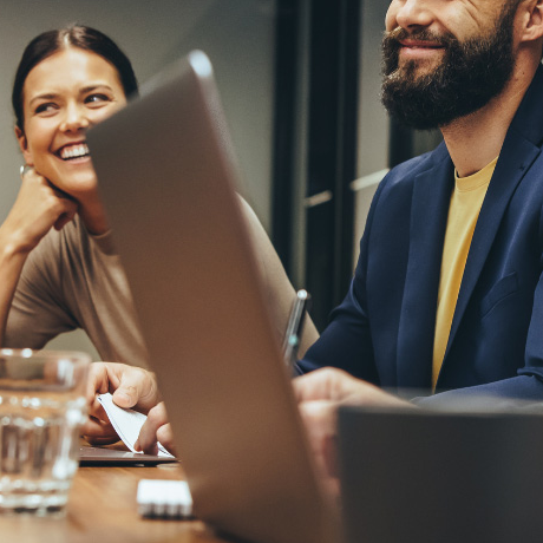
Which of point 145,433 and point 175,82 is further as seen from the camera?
point 145,433

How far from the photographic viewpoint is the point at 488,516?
0.45 m

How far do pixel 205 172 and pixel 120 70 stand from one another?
220cm

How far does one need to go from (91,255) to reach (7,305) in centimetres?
35

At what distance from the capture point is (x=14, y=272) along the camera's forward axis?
2322 millimetres

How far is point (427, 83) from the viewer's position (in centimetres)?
223

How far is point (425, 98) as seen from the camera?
87.3 inches

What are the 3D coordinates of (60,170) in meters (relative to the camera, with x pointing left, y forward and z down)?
(0.43, 2.60, -0.21)

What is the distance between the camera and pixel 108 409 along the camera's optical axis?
164 centimetres

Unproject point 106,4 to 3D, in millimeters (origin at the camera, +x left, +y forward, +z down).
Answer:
(512, 3946, -832)

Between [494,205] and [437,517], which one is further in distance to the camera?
[494,205]

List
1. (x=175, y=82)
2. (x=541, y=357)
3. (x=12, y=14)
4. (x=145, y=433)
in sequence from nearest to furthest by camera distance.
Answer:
(x=175, y=82)
(x=145, y=433)
(x=541, y=357)
(x=12, y=14)

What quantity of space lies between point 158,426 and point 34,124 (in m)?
1.44

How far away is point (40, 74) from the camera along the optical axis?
2714 mm

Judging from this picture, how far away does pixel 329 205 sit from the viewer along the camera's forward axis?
13.5 feet

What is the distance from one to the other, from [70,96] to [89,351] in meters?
1.26

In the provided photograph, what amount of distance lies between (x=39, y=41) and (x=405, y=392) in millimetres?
1274

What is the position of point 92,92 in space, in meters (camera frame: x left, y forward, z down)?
(0.38, 2.68, -0.38)

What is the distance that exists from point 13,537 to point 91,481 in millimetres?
364

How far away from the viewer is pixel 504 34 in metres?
2.25

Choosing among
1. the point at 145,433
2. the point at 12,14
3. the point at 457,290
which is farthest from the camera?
the point at 12,14

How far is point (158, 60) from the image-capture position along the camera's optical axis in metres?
3.93
